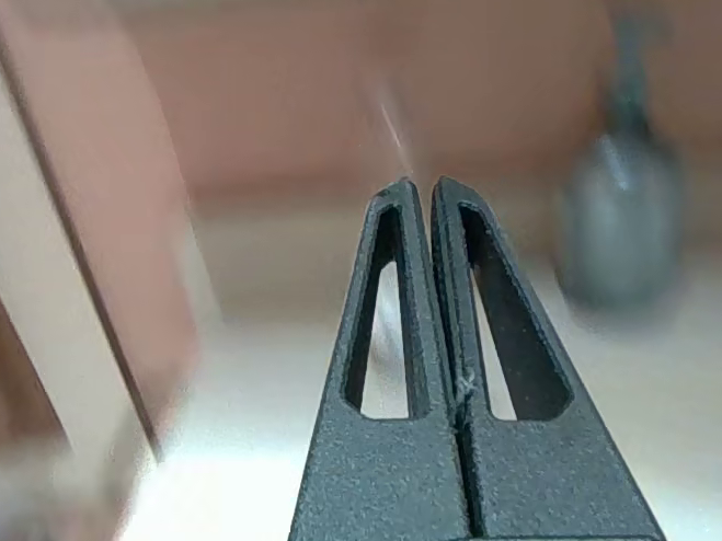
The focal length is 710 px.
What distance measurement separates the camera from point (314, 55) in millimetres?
488

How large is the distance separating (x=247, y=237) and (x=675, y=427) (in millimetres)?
341

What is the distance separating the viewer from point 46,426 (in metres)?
0.706

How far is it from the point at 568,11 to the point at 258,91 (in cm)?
22.2

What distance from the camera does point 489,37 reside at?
0.478m

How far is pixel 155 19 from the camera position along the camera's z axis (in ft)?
1.550

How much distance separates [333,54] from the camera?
0.487 metres

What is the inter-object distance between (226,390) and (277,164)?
0.178m

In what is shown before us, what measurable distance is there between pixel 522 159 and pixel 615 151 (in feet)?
0.318

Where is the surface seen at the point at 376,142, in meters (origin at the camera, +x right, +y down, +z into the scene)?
(0.010, -0.088, 0.482)

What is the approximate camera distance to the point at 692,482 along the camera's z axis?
0.480 metres

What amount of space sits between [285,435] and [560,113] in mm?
304

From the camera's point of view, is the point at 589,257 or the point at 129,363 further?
the point at 129,363

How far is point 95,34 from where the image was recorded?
48.8 centimetres

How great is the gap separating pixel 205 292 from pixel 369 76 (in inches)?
9.34

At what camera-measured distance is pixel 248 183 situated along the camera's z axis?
0.543 meters

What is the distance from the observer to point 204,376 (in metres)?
0.569

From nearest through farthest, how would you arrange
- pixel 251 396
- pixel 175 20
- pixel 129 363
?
pixel 175 20 → pixel 251 396 → pixel 129 363

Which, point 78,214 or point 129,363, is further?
point 129,363

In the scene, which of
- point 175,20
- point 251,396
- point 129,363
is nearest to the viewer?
point 175,20

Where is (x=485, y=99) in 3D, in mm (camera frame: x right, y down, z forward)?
(90, -124, 503)

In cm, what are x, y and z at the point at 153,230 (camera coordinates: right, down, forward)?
(-17.0, -3.3, 57.9)

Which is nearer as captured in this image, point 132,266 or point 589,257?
point 589,257
